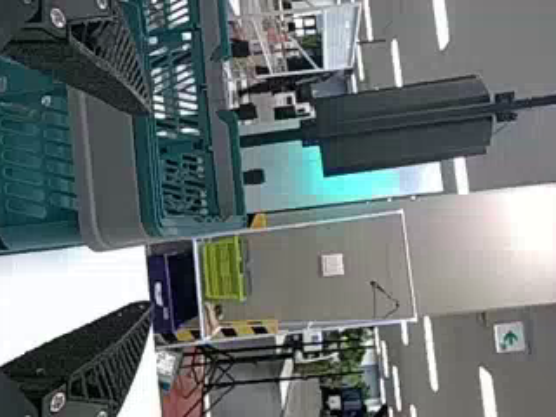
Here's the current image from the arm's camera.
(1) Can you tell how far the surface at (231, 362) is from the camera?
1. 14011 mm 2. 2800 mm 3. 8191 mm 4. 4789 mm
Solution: 2
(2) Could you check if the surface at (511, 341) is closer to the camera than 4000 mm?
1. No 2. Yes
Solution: 2
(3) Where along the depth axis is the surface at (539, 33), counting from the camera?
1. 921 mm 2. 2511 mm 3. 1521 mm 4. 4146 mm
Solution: 2
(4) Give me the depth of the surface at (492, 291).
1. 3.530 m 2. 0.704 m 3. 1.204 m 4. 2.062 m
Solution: 4
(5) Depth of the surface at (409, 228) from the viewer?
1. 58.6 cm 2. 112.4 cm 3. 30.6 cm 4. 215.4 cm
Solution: 4
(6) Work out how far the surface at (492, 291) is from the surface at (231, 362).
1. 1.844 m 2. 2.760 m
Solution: 1
